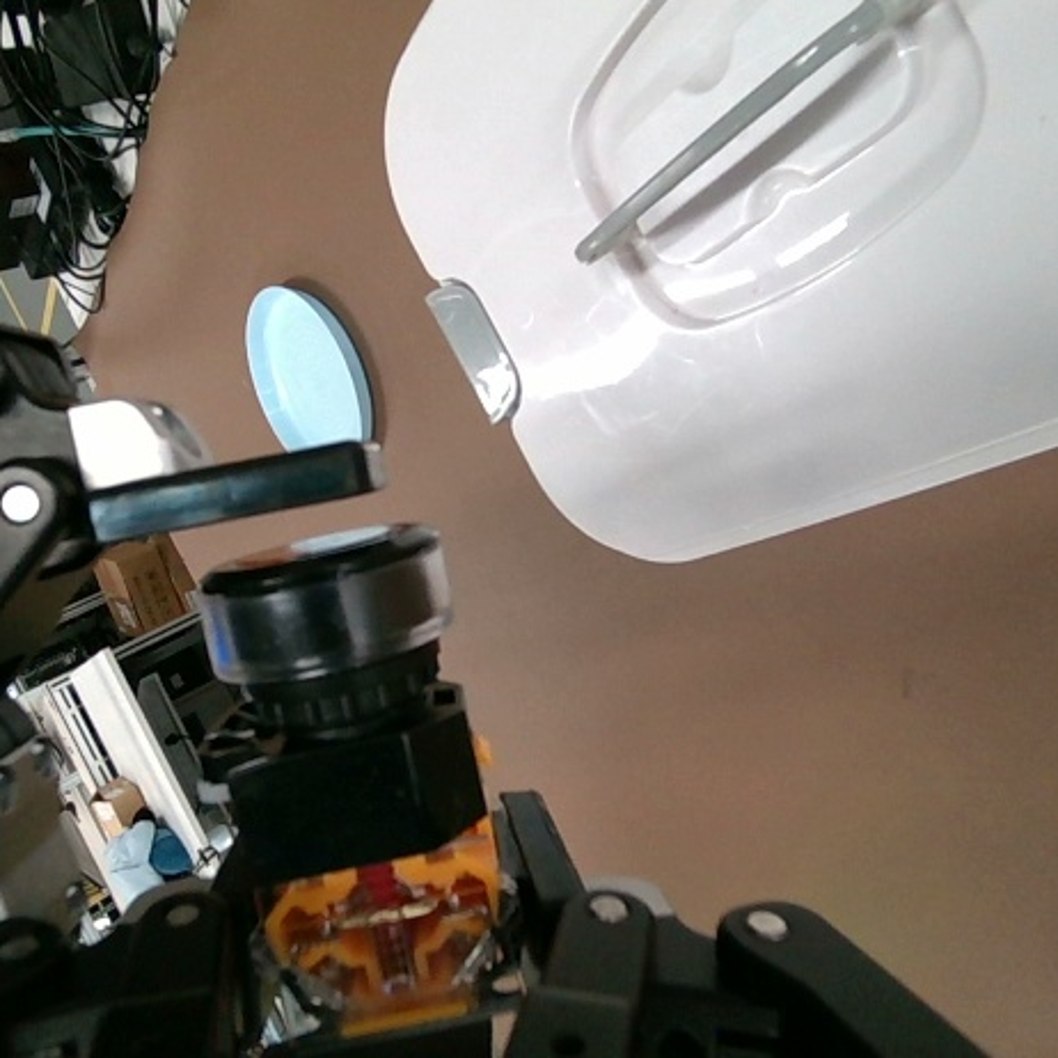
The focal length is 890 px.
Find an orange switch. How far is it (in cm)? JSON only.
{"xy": [388, 926], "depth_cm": 11.7}
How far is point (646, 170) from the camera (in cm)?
29.3
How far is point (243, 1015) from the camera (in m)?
0.121
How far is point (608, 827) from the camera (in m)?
0.737
